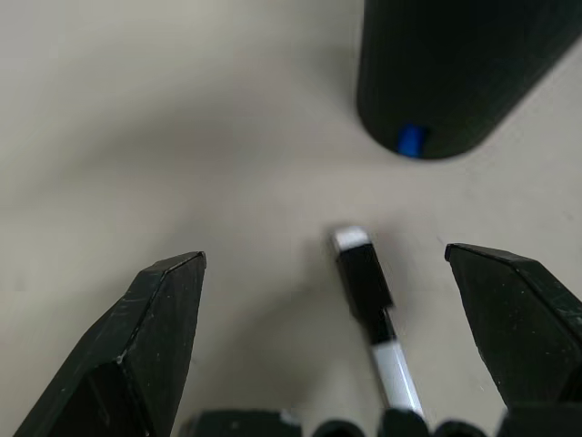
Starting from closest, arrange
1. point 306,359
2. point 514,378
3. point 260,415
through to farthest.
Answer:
1. point 260,415
2. point 514,378
3. point 306,359

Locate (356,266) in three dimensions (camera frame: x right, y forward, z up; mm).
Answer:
(23, 125, -16)

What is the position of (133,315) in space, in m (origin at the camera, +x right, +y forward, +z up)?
(-0.028, 0.065, -0.017)

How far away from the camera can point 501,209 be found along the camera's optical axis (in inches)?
5.33

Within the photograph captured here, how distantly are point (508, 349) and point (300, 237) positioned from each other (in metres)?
0.076

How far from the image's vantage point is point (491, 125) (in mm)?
135

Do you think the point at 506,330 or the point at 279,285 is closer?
the point at 506,330

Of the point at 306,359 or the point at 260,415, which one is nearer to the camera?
the point at 260,415

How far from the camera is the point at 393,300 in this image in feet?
0.402

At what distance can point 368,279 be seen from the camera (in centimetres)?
12.3

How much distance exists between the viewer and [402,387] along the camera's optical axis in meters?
0.113

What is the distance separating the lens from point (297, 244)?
134 millimetres

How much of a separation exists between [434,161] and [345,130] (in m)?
0.039

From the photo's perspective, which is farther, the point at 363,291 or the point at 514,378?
the point at 363,291

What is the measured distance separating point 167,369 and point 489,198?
0.127 metres

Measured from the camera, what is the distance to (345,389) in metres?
0.116

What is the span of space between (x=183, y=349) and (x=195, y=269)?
22 mm

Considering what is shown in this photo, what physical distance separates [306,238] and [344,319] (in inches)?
1.26

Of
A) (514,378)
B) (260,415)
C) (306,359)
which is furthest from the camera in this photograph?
(306,359)

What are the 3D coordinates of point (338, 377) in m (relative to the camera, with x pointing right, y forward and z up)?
(0.016, 0.117, -0.051)

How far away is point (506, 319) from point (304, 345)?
6.5 centimetres

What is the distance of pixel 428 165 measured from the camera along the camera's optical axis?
14.6cm

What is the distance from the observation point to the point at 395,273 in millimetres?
126
